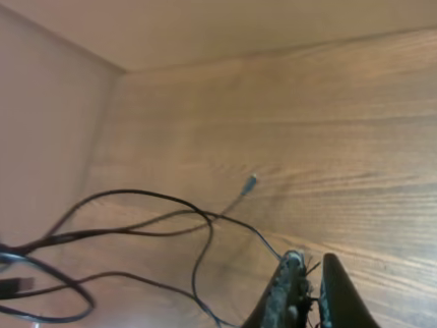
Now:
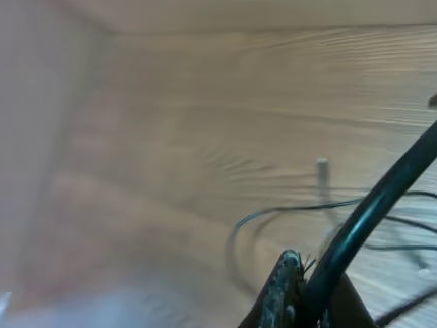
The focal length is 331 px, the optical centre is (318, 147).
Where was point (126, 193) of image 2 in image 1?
[147, 211]
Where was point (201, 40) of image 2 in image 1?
[204, 69]
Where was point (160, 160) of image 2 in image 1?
[175, 177]
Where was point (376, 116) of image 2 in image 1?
[362, 114]
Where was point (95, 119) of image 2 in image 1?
[112, 150]
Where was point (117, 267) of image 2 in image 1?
[143, 279]
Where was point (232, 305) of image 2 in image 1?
[252, 295]
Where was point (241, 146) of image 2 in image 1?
[248, 155]
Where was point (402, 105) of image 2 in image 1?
[384, 101]
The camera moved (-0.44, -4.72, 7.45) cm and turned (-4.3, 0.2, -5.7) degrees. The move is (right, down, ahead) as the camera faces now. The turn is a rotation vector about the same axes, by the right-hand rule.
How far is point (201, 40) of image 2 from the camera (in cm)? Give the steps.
Match in image 1: (204, 69)
Lens distortion: small
Corrected for the turn = (204, 69) rotated by (4.3, -0.2, 5.7) degrees = (210, 31)
Disparity in x = 210 - 201 = 9 px, too small to triangulate
Depth by eye ≈ 72.1 cm
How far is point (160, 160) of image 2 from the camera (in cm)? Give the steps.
Match in image 1: (175, 177)
Lens distortion: small
Corrected for the turn = (175, 177) rotated by (4.3, -0.2, 5.7) degrees = (173, 138)
Disparity in y = 138 - 160 = -22 px
Pixels from centre = 138 - 147 = -9 px
Depth = (focal length * move down - pixels from centre * move ahead) / disparity = (331 * (-4.72) - (-9) * 7.45) / (-22) = (-1562.32 - (-67.05)) / (-22) = -1495.27 / (-22) = 68.0 cm
